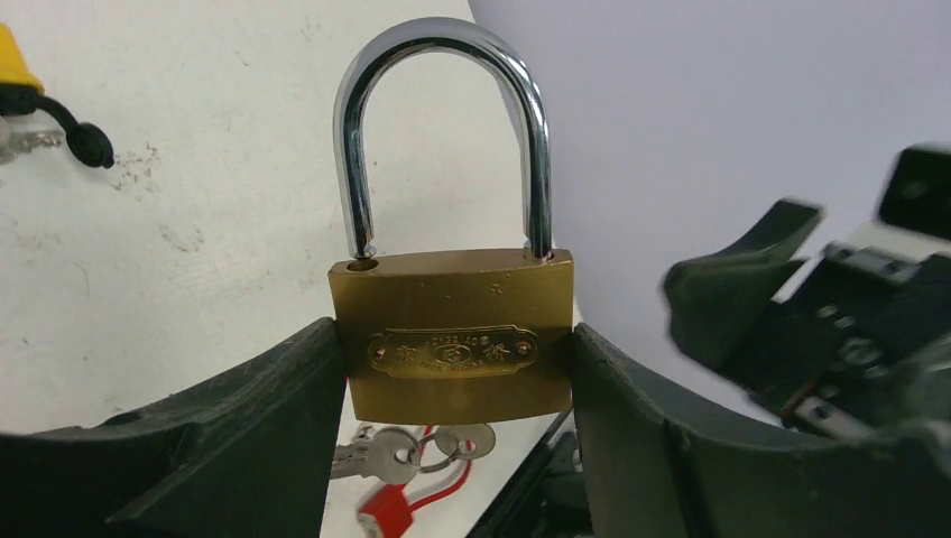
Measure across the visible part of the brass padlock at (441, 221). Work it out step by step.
True size ≈ 5.6 cm
Endpoints: (345, 221), (550, 221)
Size in the image = 550 - 345 = 205 px
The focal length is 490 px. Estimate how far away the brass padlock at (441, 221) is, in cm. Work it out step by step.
Distance = focal length · true size / size in the image = 490 · 5.6 / 205 = 13.4 cm
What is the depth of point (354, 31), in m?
0.474
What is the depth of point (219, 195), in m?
0.320
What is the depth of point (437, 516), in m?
0.402
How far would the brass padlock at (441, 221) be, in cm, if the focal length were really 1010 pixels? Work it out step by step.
Distance = focal length · true size / size in the image = 1010 · 5.6 / 205 = 27.6 cm
